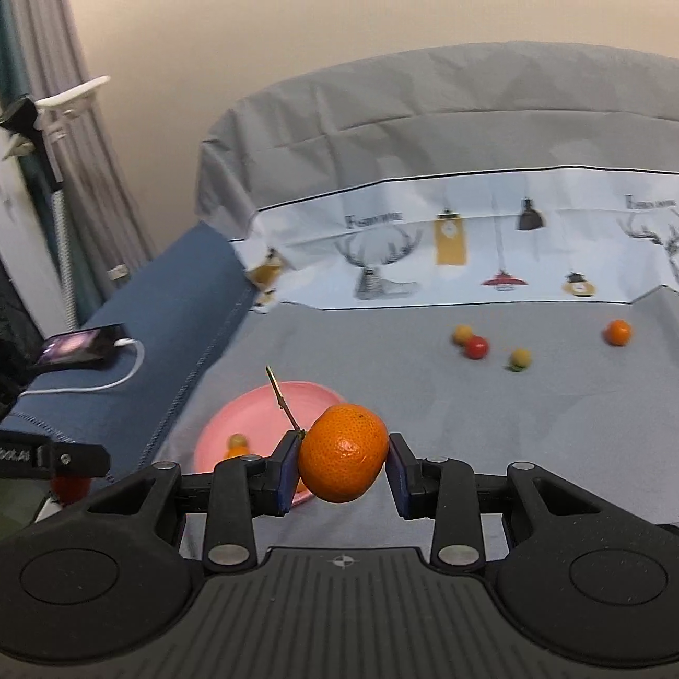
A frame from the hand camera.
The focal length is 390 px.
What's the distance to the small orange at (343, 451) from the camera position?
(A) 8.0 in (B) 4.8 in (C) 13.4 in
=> B
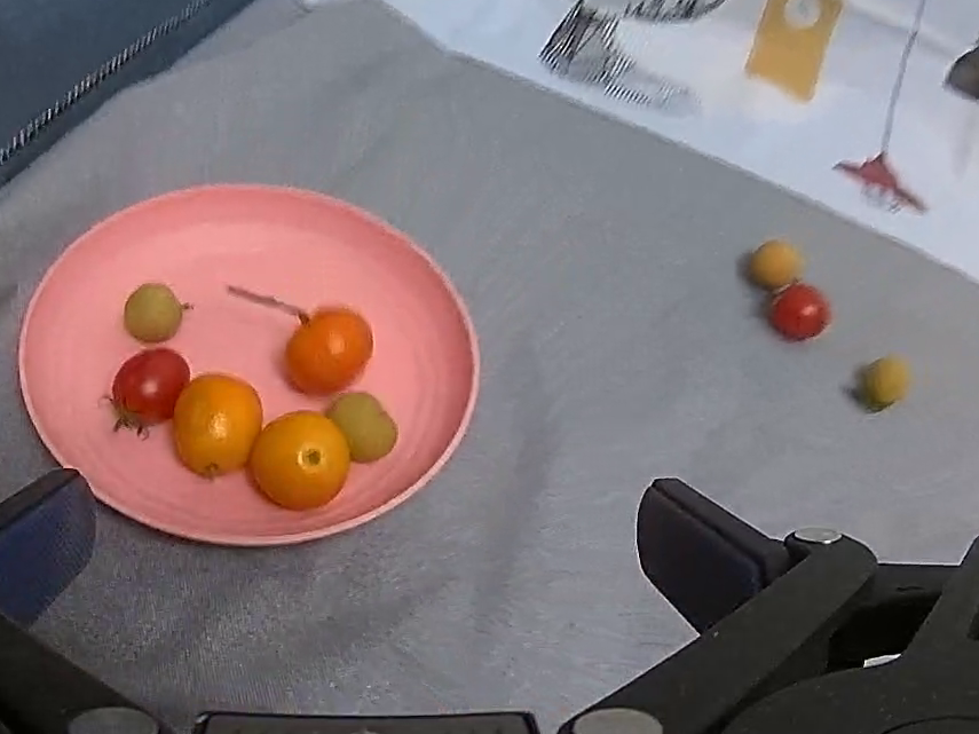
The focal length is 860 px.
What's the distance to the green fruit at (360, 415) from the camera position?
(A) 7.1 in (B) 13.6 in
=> B
